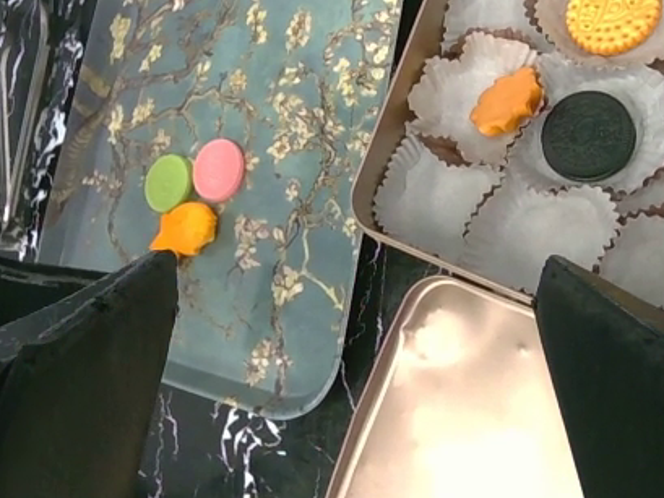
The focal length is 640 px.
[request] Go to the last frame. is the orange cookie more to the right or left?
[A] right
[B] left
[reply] A
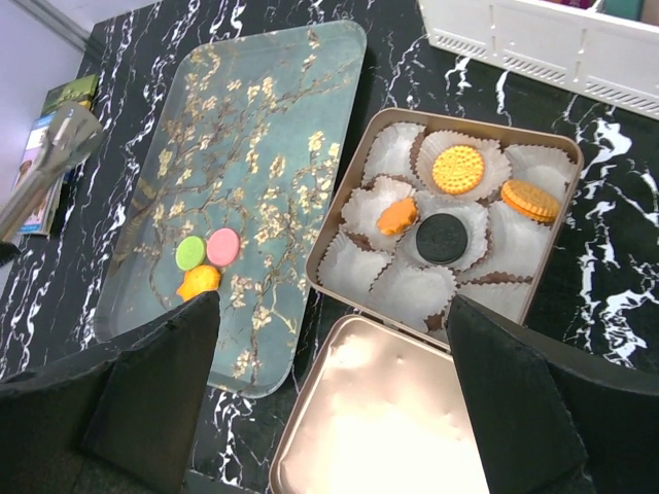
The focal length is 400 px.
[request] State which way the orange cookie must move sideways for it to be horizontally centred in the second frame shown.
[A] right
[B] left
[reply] B
